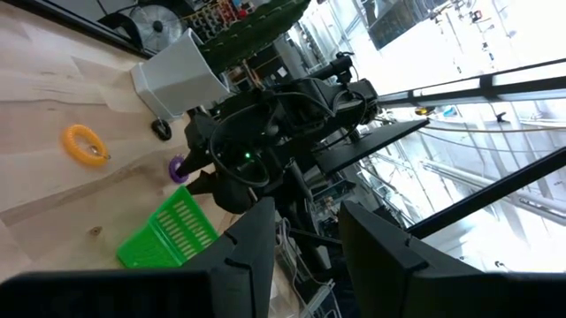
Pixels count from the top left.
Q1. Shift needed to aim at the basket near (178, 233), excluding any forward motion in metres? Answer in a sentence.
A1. You point straight at the basket after moving 0.16 m to the left and 0.17 m down.

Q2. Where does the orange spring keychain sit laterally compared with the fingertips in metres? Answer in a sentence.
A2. The TCP must translate sideways to align with the orange spring keychain, by 0.24 m to the left.

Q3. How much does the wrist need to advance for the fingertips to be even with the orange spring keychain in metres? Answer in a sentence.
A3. The axial distance from the jaws to the orange spring keychain is 0.22 m.

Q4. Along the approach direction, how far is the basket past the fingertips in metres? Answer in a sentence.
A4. The remaining forward travel before the fingers are even with the basket is 0.24 m.

